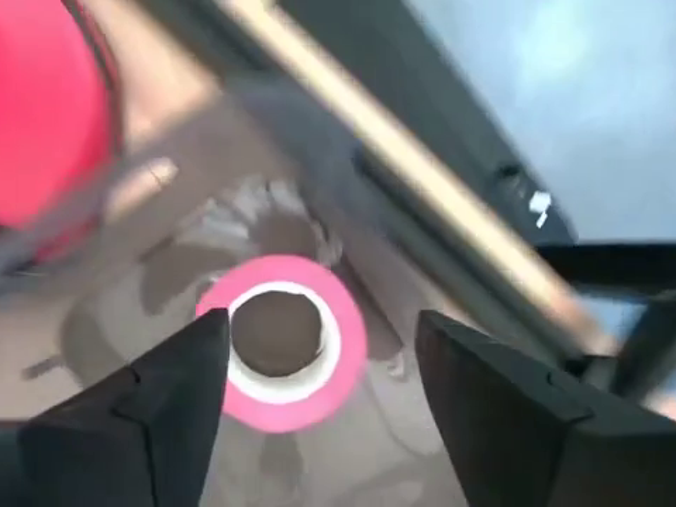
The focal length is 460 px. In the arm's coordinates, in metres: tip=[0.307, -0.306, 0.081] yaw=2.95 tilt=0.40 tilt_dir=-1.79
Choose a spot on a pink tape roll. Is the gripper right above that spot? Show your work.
Pink tape roll: pixel (283, 338)
Spot straight below the gripper: (311, 308)
Gap right in the image ≈ -0.010 m
Gap up in the image ≈ -0.013 m
Image right, in the arm's axes = (cos(yaw), sin(yaw)) = (cos(2.95), sin(2.95)) = (-0.982, 0.190)
Image up, in the arm's axes = (-sin(yaw), cos(yaw)) = (-0.190, -0.982)
Move = gap right × image right + gap up × image up = -0.010 × (-0.982, 0.190) + (-0.013) × (-0.190, -0.982) = (0.012, 0.011) m
Goal = tip + move = (0.307, -0.306) + (0.012, 0.011) = (0.319, -0.295) m
Length of the move = √(0.012² + 0.011²) = 0.016 m
Lined up (within 0.02 m)? 0.016 < 0.02, so yes
